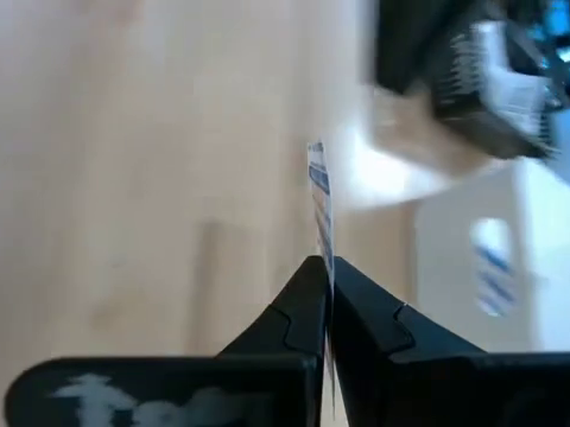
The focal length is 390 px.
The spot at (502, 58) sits 37.2 centimeters from the camera.
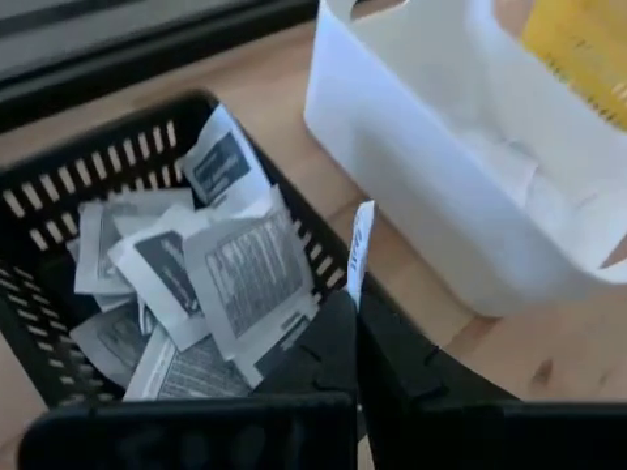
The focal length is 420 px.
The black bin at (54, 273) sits 18.7 centimeters from the camera.
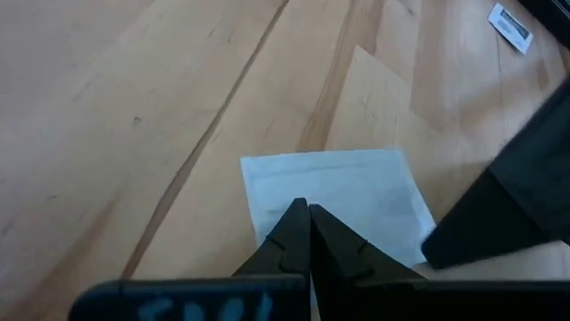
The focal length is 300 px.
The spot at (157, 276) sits 9.2 centimeters from the camera.
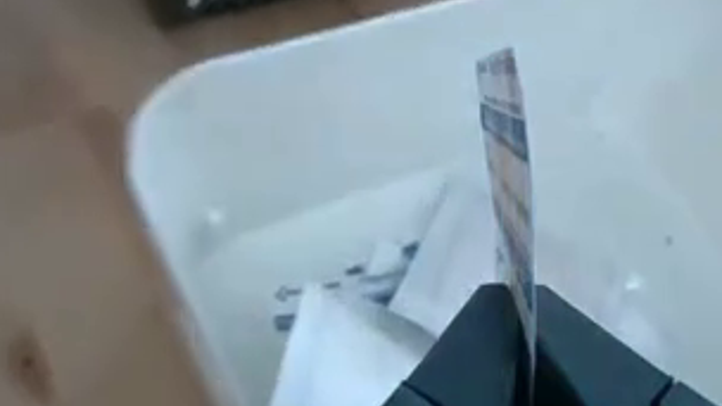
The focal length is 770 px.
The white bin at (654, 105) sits 26.6 centimeters from the camera.
